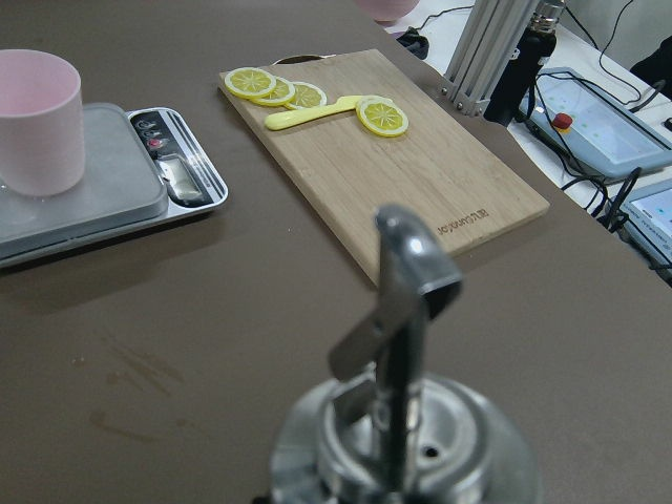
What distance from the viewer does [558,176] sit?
761mm

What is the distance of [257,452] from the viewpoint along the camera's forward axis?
320mm

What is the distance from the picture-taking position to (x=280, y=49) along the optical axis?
656 mm

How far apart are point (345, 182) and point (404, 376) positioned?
0.347 meters

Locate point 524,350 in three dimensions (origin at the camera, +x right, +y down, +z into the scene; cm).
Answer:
(16.1, 8.6, 41.8)

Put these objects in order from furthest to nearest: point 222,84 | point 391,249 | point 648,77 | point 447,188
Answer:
point 648,77
point 222,84
point 447,188
point 391,249

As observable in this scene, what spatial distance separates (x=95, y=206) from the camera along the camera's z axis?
374 mm

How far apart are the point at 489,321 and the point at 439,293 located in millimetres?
321

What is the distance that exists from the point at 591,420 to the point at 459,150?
0.310m

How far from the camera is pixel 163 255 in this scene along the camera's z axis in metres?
0.404

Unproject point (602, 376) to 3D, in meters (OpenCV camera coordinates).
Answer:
(0.227, 0.108, 0.416)

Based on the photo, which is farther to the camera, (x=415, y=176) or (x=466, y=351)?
(x=415, y=176)

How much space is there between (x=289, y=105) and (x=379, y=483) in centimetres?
43.6

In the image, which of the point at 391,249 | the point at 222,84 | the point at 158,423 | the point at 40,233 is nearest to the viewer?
the point at 391,249

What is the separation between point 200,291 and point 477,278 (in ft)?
0.828

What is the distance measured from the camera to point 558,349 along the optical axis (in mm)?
426

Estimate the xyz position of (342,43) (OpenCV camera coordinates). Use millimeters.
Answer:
(8, -299, 701)

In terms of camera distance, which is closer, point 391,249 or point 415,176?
point 391,249

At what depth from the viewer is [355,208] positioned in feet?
1.519

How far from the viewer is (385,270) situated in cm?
14.5

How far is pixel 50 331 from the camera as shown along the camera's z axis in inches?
13.50

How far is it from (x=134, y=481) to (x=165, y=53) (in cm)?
49.4

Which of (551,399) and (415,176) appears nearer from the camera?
(551,399)
